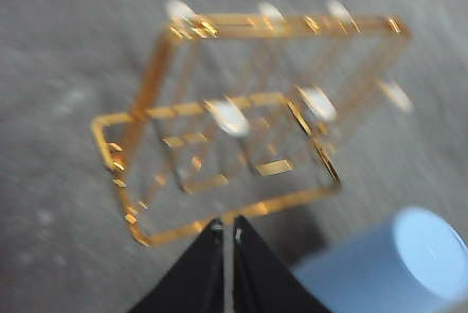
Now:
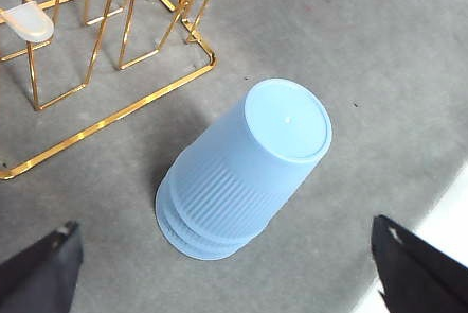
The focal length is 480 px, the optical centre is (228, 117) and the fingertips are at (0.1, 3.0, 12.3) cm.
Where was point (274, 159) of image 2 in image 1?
[417, 286]
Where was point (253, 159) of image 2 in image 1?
[395, 281]
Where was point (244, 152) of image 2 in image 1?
[386, 272]
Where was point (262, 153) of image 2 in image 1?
[406, 277]
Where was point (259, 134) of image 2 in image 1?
[405, 257]
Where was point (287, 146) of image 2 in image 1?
[432, 276]
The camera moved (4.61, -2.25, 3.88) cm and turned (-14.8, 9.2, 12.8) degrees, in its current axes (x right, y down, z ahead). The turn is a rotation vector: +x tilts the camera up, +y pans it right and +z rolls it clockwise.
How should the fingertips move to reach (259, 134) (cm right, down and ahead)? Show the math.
Same point in image 1: (405, 257)
Lens distortion: small
Corrected for the turn = (405, 257) rotated by (14.8, -9.2, -12.8) degrees = (329, 96)
Parallax in x = 329 - 259 = 70 px
Pixels from centre = 329 - 228 = 101 px
Depth = (focal length * move right - pixels from centre * move ahead) / parallax = (480 * 4.61 - 101 * 3.88) / 70 = (2212.8 - 391.88) / 70 = 1820.92 / 70 = 26.0 cm
Right of the camera = (x - centre x) * depth / focal length = (259 - 228) * 26.0 / 480 = 1.7 cm
Down from the camera = (y - centre y) * depth / focal length = (134 - 117) * 26.0 / 480 = 0.9 cm
From the fingertips = (right, down, depth) - fingertips = (1.7, 0.9, 26.0) - (0.1, 3.0, 12.3) = (1.6, -2.1, 13.7) cm
Is that point where the fingertips would close? no
